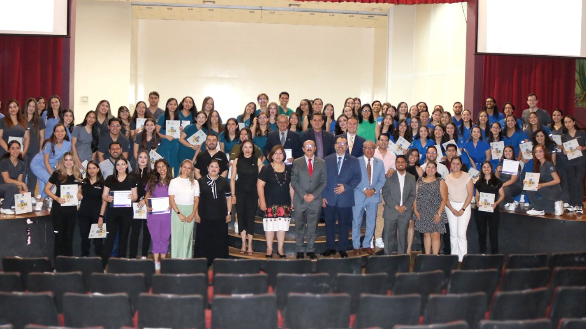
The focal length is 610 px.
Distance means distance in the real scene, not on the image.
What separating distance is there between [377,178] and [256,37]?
900cm

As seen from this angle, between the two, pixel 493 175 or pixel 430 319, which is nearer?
pixel 430 319

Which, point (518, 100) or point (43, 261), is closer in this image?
point (43, 261)

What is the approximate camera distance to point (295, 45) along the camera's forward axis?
1617cm

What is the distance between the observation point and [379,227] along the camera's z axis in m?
8.31

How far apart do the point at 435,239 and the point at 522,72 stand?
5.33 metres

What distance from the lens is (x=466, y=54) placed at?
1185 centimetres

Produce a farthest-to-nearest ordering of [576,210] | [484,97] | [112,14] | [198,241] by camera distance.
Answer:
[112,14] → [484,97] → [576,210] → [198,241]

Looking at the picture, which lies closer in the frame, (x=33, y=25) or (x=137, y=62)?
(x=33, y=25)

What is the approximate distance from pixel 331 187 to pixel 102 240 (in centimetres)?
301

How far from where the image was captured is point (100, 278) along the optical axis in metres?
4.79

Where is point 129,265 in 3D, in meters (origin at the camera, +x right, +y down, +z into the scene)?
(-1.46, 0.90, 5.48)

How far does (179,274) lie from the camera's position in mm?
4911

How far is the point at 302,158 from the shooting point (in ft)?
25.2

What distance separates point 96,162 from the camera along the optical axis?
7994 millimetres

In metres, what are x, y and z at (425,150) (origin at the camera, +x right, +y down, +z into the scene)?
(1.89, -0.19, 8.77)

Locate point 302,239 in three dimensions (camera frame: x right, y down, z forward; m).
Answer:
(0.12, 0.96, 7.85)

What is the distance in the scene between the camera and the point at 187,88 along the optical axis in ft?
52.1

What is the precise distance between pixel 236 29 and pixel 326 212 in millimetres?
9183

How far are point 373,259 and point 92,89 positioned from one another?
10742 millimetres

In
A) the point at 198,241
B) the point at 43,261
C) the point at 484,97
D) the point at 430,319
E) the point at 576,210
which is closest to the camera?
the point at 430,319

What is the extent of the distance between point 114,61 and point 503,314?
12.2 metres

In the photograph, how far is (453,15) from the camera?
1288 centimetres
